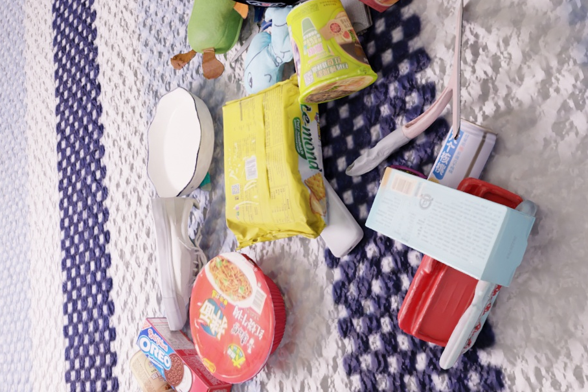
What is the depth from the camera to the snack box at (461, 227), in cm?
63.1
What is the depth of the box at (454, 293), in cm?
65.0
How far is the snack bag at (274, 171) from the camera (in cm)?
88.1
